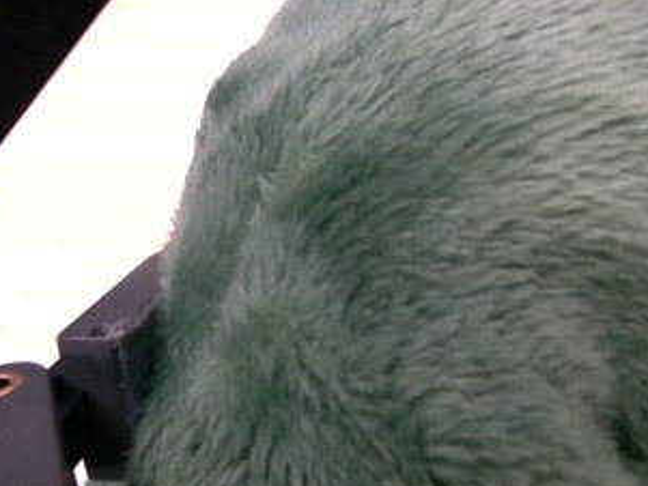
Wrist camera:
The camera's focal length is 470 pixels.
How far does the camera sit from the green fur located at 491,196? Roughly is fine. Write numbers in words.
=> Five centimetres.
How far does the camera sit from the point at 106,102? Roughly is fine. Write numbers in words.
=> Twenty-eight centimetres.
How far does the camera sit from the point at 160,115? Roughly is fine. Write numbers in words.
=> Twenty-six centimetres.
